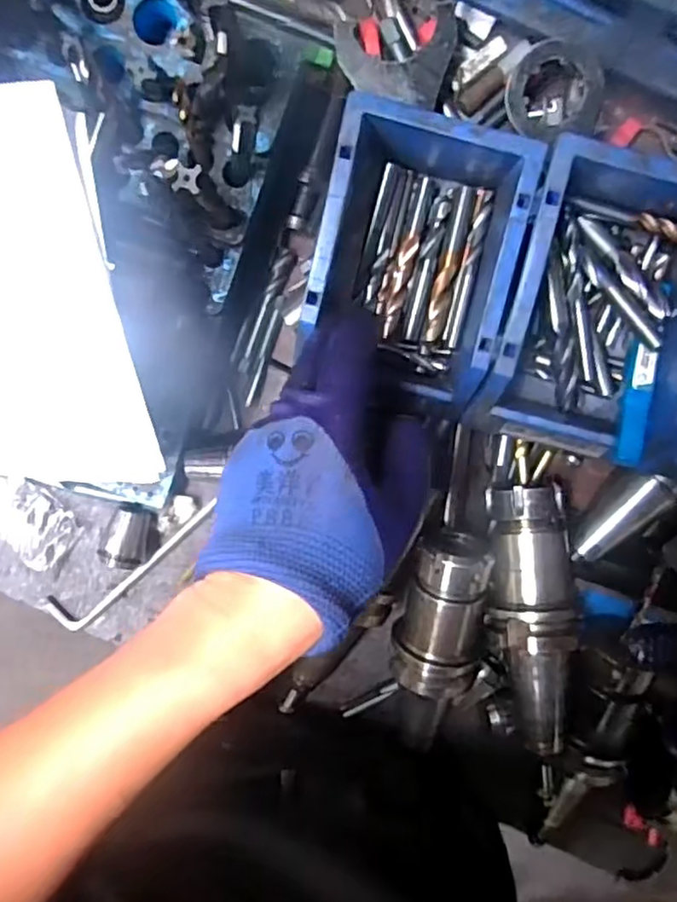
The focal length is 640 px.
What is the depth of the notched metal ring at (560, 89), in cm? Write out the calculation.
Opposite edges: (551, 38), (551, 140)
True size ≈ 6.2 cm
Apparent size = 140 - 38 = 102 px
Depth = focal length × true size / apparent size = 640 × 6.2 / 102 = 38.9 cm
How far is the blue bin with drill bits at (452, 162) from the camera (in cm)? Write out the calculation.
Opposite edges: (525, 139), (456, 404)
True size ≈ 15.6 cm
Apparent size = √((525 - 456)² + (404 - 139)²) = 274 px
Depth = focal length × true size / apparent size = 640 × 15.6 / 274 = 36.4 cm
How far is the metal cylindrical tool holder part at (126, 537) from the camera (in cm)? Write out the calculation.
Opposite edges: (135, 505), (118, 569)
True size ≈ 4.7 cm
Apparent size = √((135 - 118)² + (569 - 505)²) = 66 px
Depth = focal length × true size / apparent size = 640 × 4.7 / 66 = 45.6 cm
